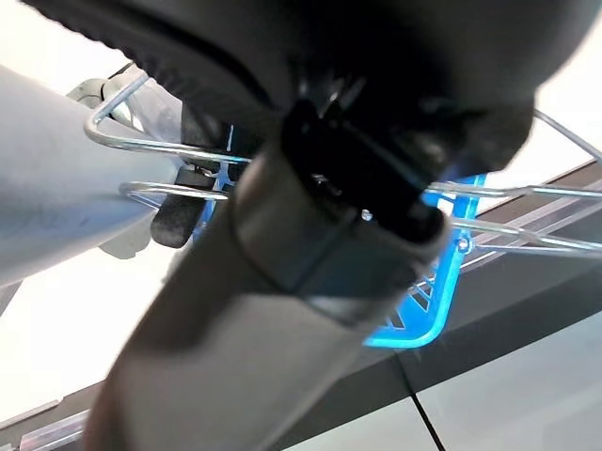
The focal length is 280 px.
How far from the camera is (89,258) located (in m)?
0.508

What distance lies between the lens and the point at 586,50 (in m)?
0.485

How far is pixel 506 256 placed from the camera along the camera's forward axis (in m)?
0.499

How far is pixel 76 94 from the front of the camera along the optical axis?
40.2cm

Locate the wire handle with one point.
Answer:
(168, 189)

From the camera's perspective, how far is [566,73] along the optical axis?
49.7 cm

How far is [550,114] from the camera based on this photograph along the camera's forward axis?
20.52 inches

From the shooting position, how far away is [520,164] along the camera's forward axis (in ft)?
1.810
